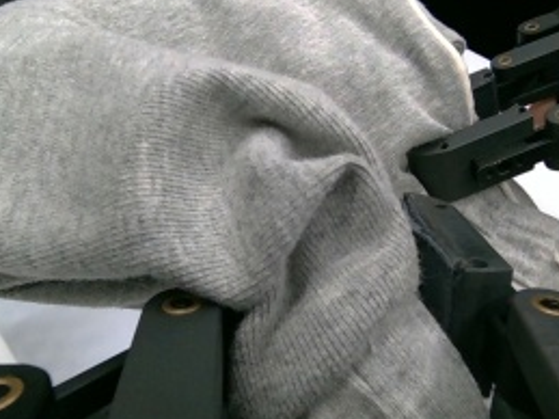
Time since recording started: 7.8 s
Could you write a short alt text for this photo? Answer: Close-up of crumpled grey ribbed fabric among black mechanical gripper fingers.
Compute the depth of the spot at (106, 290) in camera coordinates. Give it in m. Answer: 0.091
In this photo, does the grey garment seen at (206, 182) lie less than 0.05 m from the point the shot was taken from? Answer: no
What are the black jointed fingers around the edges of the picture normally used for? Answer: They are normally used for gripping and moving objects.
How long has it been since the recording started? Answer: It has been 7.8 seconds since the recording started.
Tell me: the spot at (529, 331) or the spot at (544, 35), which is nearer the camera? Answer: spot at (529, 331)
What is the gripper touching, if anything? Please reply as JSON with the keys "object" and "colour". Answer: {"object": "fabric", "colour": "grey"}
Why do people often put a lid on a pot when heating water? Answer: A lid keeps the heat in, so the water boils faster.
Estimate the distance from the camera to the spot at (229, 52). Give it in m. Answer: 0.108
